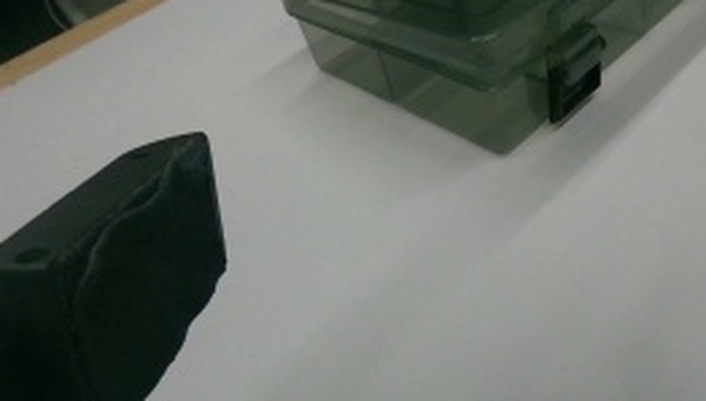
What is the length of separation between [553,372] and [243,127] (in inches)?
7.24

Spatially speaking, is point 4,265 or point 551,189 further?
point 551,189

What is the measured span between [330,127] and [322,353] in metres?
0.113

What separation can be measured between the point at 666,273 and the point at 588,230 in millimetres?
28

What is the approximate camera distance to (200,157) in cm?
9.3

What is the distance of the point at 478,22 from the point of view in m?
0.191

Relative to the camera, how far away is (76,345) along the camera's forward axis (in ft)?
0.225

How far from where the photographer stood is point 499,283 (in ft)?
0.579

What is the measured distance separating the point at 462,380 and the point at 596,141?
105 mm

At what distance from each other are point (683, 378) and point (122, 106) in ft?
0.970

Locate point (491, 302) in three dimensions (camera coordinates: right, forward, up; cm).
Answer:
(4.2, 17.3, -3.1)

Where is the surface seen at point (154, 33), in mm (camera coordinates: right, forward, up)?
(-123, 387, 106)

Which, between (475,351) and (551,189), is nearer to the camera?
(475,351)

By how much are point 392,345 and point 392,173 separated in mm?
76

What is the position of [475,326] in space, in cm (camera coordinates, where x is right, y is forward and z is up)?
(3.6, 16.9, -3.7)

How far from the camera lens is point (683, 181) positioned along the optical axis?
18.1 cm

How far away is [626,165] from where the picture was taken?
194mm

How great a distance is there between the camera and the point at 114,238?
7.4cm

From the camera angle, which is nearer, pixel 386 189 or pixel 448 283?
pixel 448 283

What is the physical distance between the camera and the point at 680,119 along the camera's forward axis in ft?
0.658

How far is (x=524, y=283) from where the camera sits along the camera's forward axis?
17.4 cm

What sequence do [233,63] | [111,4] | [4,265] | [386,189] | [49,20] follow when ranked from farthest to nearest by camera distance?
[49,20]
[111,4]
[233,63]
[386,189]
[4,265]

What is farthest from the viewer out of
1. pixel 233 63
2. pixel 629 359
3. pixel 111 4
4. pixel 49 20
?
pixel 49 20
